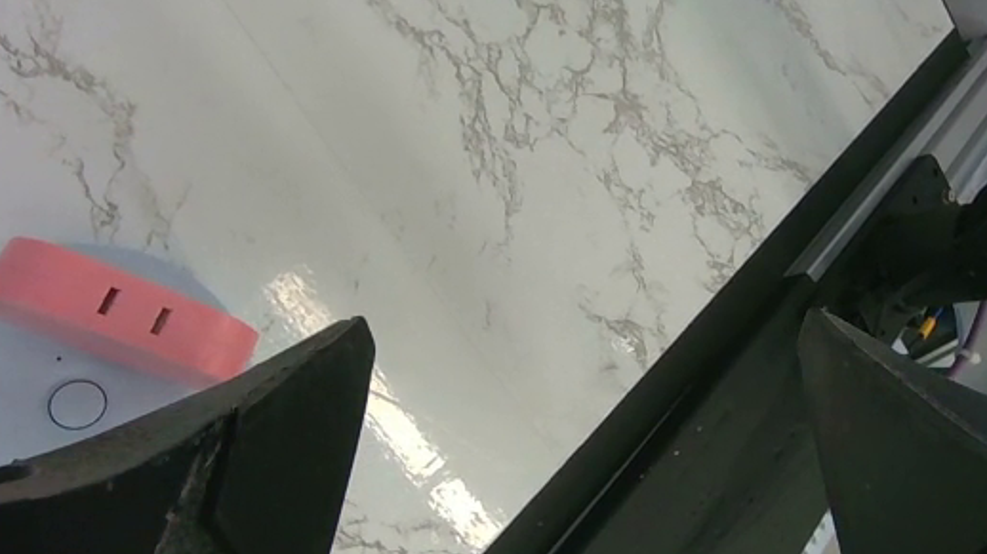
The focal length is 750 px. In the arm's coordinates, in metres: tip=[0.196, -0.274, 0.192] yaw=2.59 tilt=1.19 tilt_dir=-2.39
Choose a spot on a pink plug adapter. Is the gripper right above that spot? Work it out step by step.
Pink plug adapter: pixel (50, 288)
Where the gripper would land: (334, 377)
Offset right in the picture ≈ -0.093 m
Offset up in the picture ≈ 0.014 m
Picture right, in the arm's axes = (cos(yaw), sin(yaw)) = (cos(2.59), sin(2.59)) = (-0.852, 0.524)
Picture up, in the arm's axes = (-sin(yaw), cos(yaw)) = (-0.524, -0.852)
Move = offset right × picture right + offset up × picture up = -0.093 × (-0.852, 0.524) + 0.014 × (-0.524, -0.852) = (0.072, -0.061) m
New position = tip + move = (0.196, -0.274) + (0.072, -0.061) = (0.268, -0.335) m
Length of the move = √(0.072² + (-0.061)²) = 0.094 m
Lined up (within 0.02 m)? 0.094 ≥ 0.02, so no
